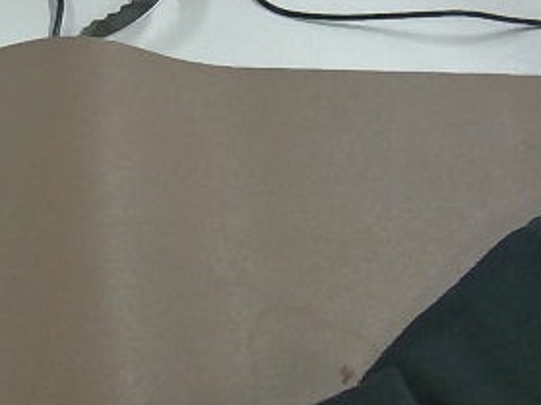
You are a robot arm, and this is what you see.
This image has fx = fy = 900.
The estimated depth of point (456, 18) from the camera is 537mm.
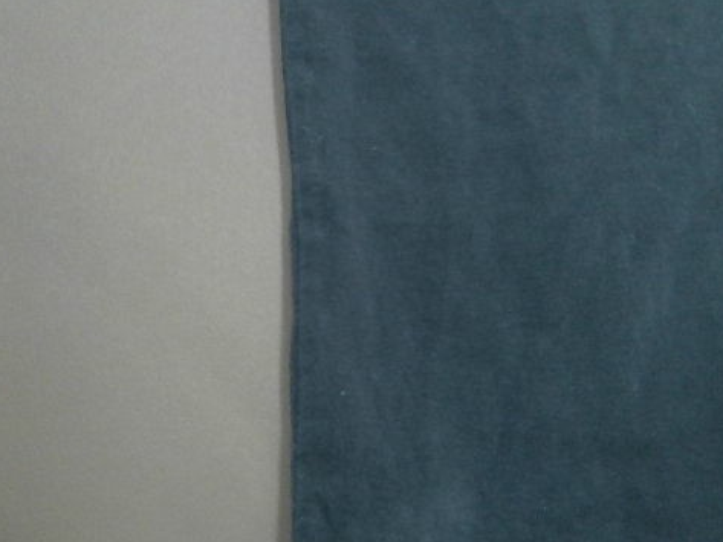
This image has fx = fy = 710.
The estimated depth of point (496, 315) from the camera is 182mm.
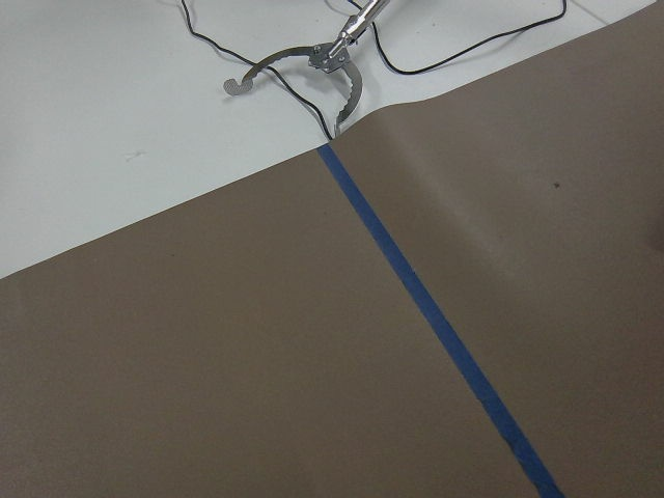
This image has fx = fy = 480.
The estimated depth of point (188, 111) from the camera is 566mm.
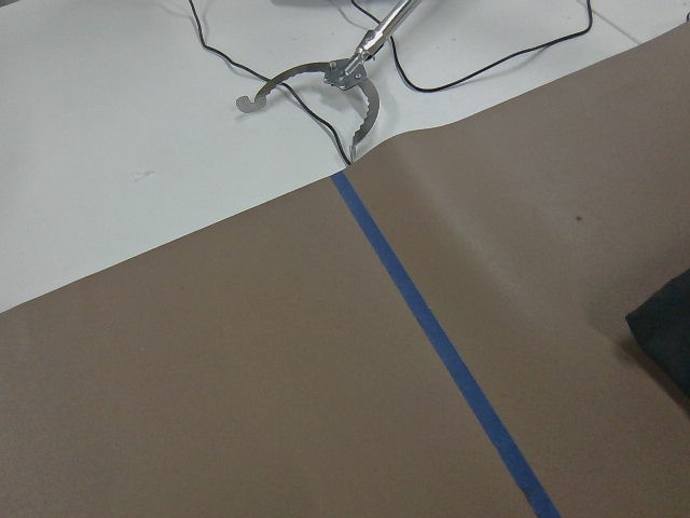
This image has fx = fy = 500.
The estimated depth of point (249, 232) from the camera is 350mm.
